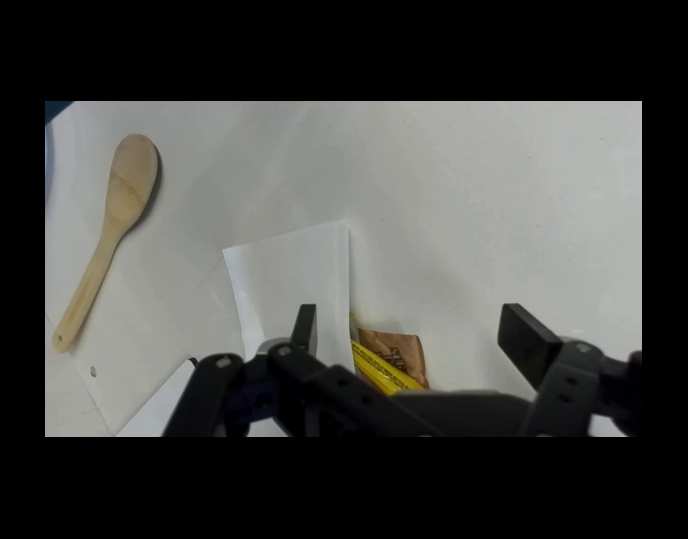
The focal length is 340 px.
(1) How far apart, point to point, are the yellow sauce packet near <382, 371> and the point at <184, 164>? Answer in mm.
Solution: 246 mm.
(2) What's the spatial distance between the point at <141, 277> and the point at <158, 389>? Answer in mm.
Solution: 120 mm.
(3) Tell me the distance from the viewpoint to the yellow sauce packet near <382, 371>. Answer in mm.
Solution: 219 mm.
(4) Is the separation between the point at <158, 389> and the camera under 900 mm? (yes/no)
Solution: Yes.
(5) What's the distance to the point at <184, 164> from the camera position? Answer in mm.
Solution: 305 mm.
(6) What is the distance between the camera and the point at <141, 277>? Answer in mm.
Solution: 355 mm.
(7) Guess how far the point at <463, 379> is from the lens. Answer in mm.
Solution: 215 mm.
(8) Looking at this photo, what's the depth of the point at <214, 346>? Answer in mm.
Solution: 317 mm.
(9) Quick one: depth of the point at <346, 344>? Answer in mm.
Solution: 222 mm.
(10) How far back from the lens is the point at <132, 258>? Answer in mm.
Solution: 357 mm.
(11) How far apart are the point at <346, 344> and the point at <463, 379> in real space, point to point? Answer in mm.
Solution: 76 mm.
